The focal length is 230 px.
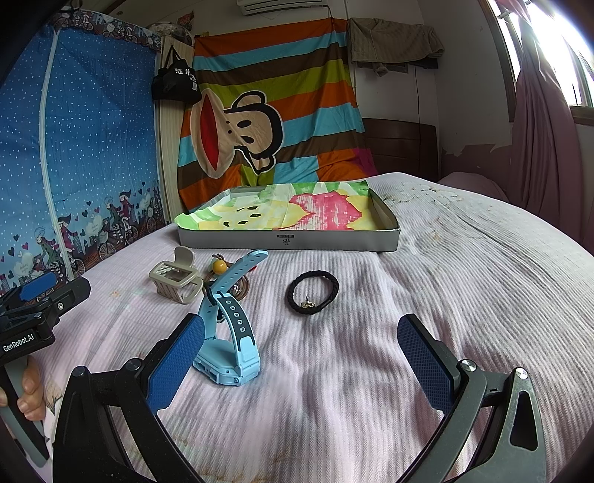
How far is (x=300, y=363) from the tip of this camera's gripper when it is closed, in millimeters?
63

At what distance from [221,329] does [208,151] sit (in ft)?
4.718

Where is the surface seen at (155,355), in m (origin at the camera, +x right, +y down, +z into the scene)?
(-0.055, 0.040, 0.068)

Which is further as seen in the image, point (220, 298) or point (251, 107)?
point (251, 107)

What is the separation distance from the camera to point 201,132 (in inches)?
51.66

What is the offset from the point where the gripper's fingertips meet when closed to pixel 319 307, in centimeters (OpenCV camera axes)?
(1.9, 1.8, 8.4)

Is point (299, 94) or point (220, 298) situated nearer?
point (220, 298)

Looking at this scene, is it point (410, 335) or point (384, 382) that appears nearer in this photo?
point (410, 335)

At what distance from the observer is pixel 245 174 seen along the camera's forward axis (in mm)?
1353

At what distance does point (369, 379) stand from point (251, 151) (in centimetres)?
154.6

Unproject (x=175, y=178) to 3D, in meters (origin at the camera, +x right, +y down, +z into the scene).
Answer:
(-0.831, -0.482, 1.324)

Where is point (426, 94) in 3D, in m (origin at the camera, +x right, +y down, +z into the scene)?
(1.052, -1.283, 1.330)

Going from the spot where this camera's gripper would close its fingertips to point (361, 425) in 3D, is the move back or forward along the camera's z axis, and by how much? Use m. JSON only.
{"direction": "back", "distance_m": 0.018}

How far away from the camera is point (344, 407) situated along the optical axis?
0.124 m

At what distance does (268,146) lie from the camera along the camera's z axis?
1.460 meters

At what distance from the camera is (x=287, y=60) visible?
1.311 metres

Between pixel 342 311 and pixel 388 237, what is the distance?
15.1 centimetres

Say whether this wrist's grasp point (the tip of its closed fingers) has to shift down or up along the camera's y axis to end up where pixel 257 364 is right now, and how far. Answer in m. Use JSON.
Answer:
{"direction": "down", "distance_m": 0.049}

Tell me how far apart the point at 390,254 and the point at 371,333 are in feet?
0.496

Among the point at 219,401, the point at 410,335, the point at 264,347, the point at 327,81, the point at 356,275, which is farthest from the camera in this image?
the point at 327,81

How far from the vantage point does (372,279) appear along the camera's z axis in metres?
0.234

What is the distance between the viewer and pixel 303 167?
1359 millimetres

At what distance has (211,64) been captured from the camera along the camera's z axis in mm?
1243

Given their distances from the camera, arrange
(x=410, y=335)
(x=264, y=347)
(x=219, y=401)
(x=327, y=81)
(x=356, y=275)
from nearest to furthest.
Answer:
(x=410, y=335)
(x=219, y=401)
(x=264, y=347)
(x=356, y=275)
(x=327, y=81)

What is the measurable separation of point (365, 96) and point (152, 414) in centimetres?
197.5

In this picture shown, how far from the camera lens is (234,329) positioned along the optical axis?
0.483 feet

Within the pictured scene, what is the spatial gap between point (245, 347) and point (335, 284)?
121 millimetres
